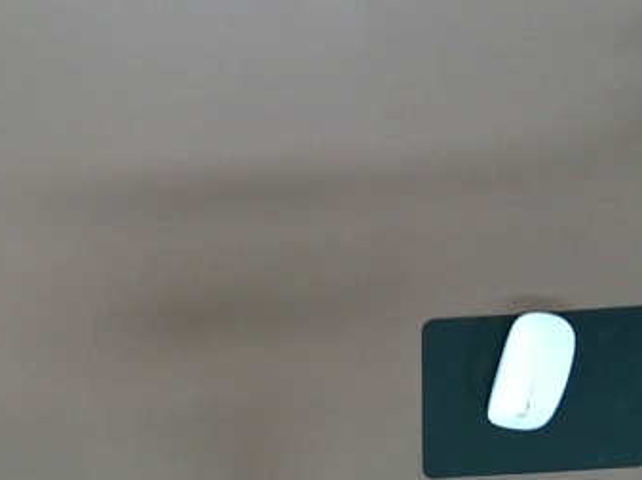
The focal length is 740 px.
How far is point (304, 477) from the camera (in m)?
0.692
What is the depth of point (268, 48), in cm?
55.9
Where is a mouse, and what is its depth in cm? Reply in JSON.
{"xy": [538, 351], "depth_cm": 62.6}
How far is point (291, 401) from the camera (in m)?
0.664
